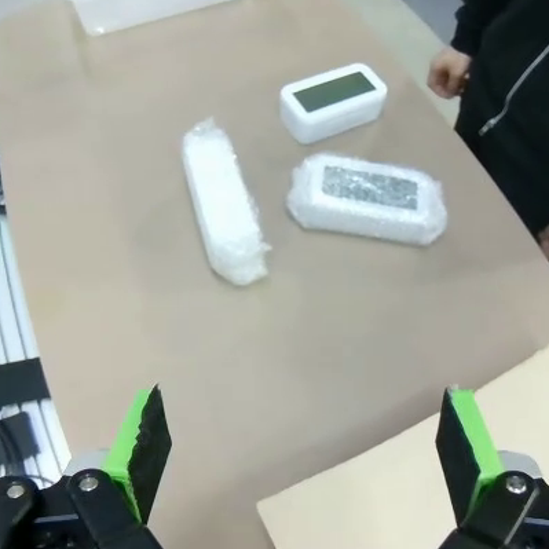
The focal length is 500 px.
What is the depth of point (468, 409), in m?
0.123
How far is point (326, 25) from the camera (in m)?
0.748
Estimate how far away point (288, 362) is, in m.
0.506
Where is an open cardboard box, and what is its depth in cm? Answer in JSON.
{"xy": [414, 494], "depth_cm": 34.1}
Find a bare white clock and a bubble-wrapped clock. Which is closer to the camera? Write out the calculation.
Bare white clock: pixel (332, 102), depth ≈ 60.8 cm
Bubble-wrapped clock: pixel (369, 198), depth ≈ 53.9 cm
Compare the depths: 53.9 < 60.8
Closer: bubble-wrapped clock
